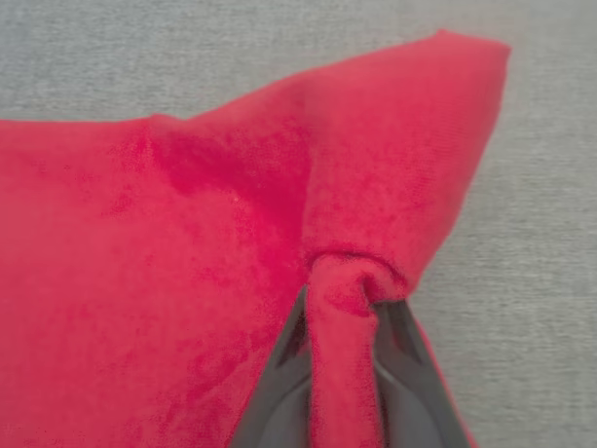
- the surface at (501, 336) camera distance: 0.138m.
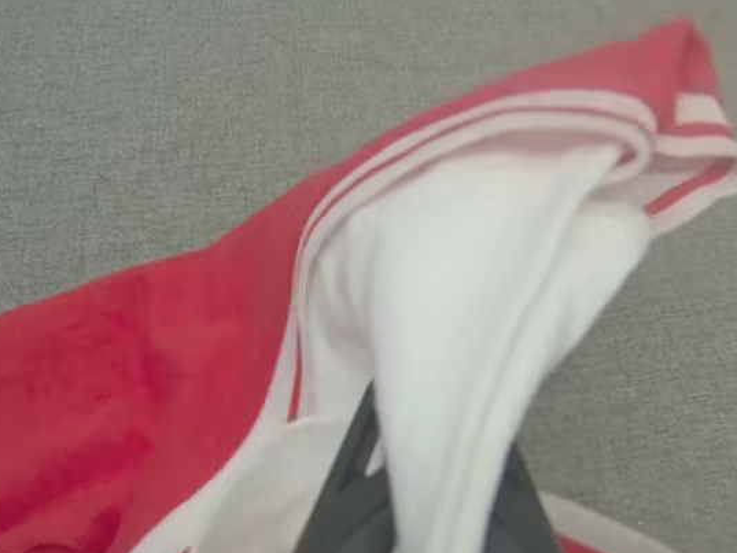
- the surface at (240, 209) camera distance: 0.220m.
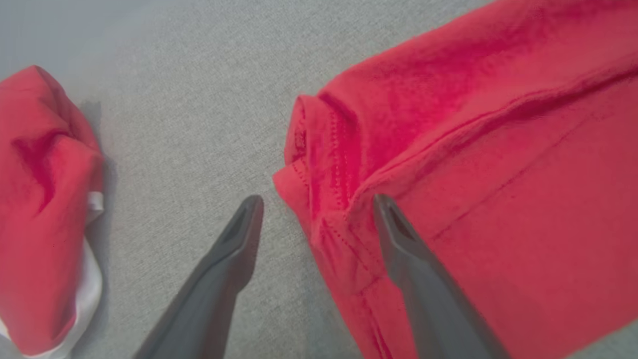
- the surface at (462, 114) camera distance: 0.116m.
